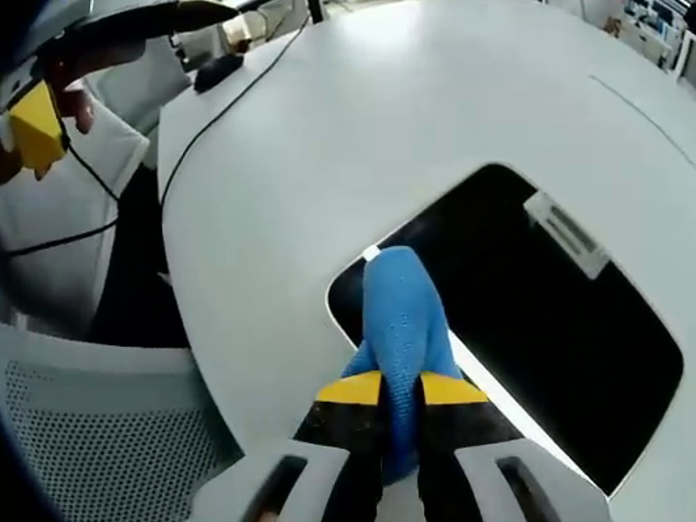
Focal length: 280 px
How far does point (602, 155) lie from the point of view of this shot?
0.160 m.
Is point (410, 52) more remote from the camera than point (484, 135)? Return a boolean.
True
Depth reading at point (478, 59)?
0.249 m.
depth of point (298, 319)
0.158 m.
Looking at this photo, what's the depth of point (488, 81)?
0.224 m.
